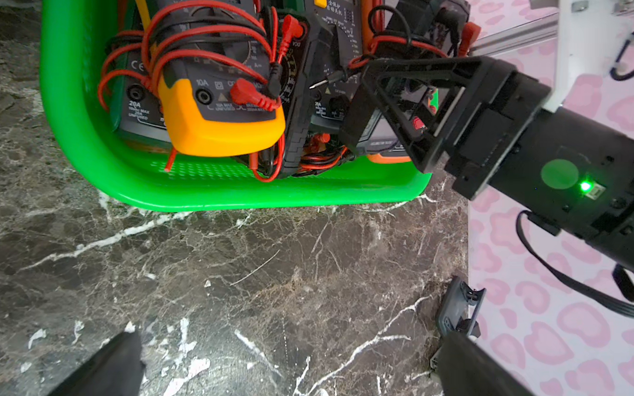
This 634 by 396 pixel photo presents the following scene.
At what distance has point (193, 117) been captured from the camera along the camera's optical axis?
0.474 ft

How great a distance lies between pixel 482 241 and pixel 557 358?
0.769 ft

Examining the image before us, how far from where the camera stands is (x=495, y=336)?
0.75 m

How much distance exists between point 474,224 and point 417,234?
0.29m

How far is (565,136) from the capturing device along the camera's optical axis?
173 millimetres

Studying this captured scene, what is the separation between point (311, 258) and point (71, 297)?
240 millimetres

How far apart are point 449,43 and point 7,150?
1.085 ft

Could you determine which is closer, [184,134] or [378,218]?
[184,134]

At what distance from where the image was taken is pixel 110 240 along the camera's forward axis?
24.3 cm

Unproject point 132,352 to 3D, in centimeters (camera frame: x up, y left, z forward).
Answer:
(-3.9, 5.1, 8.5)

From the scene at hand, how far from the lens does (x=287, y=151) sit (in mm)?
237

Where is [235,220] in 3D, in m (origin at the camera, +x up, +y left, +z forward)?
(-0.021, 0.085, 0.318)

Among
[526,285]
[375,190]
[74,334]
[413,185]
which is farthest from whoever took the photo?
[526,285]

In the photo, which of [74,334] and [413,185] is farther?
[413,185]

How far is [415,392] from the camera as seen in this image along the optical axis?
0.56m

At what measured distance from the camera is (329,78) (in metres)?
0.26

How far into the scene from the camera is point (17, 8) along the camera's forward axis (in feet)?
0.64

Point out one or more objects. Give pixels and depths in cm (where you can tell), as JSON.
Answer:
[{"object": "yellow meter", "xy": [202, 39], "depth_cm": 14.8}, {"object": "black multimeter", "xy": [432, 9]}]
